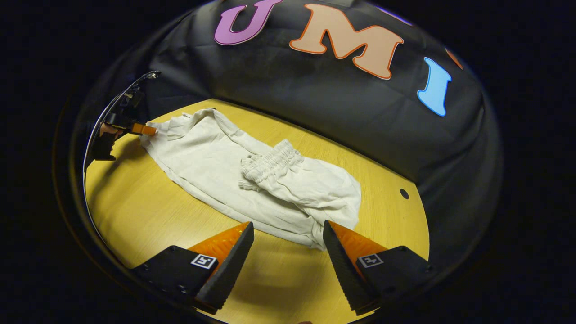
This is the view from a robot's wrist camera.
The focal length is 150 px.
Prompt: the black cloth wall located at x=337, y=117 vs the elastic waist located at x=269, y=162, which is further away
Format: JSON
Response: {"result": "black cloth wall"}

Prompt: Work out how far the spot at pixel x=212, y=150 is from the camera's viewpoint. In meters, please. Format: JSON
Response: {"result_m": 0.34}

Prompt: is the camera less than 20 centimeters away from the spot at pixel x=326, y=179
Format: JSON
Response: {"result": false}

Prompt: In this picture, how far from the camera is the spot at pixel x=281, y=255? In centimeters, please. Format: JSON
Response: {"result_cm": 20}

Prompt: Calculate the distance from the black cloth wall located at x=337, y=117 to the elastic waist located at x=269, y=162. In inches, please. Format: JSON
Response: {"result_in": 15}

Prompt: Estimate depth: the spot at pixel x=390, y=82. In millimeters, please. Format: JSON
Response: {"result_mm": 326}

